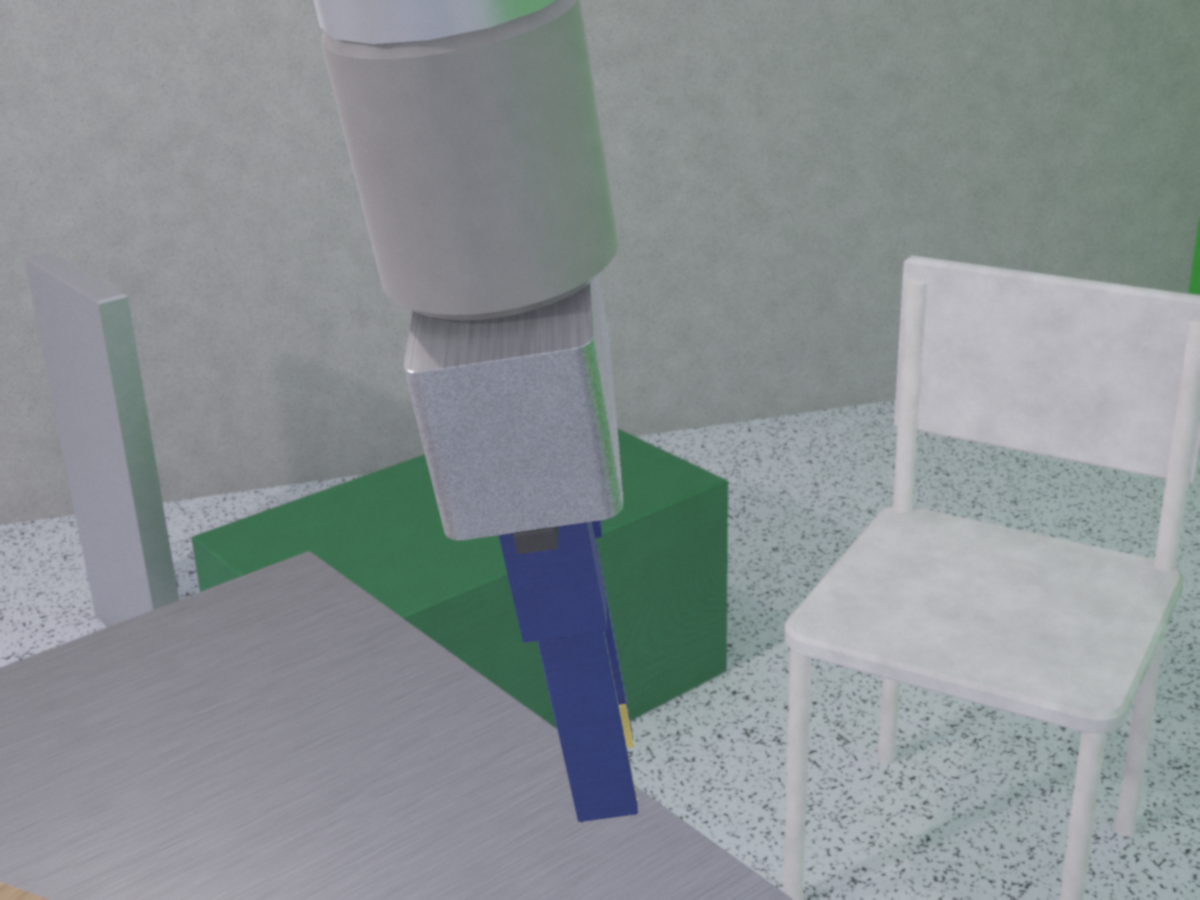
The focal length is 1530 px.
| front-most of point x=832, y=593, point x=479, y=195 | point x=479, y=195 |
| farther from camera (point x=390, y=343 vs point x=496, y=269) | point x=390, y=343 |
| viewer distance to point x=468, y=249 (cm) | 34 |
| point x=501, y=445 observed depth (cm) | 34 |
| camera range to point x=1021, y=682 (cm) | 187 |
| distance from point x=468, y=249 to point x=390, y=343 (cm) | 308 |
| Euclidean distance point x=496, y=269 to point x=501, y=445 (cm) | 4 |
